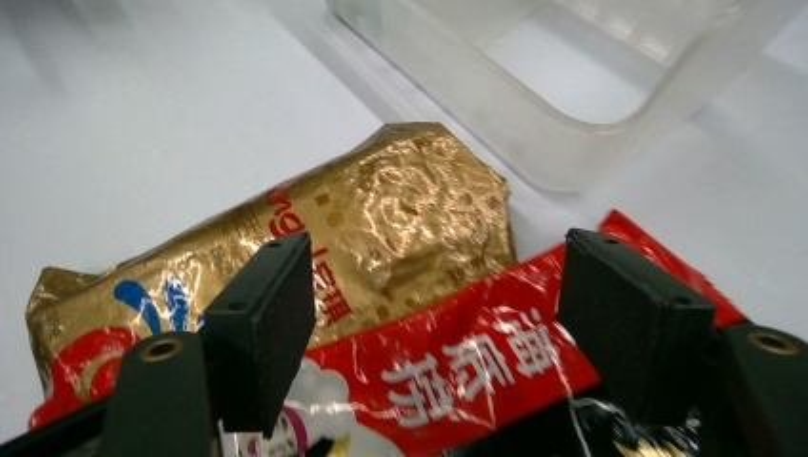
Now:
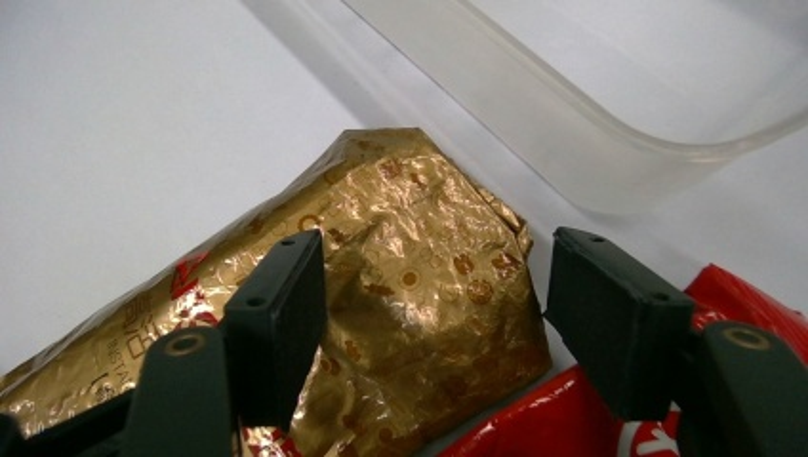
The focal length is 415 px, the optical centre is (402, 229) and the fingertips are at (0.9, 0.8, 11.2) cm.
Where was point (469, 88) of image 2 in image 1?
[469, 109]
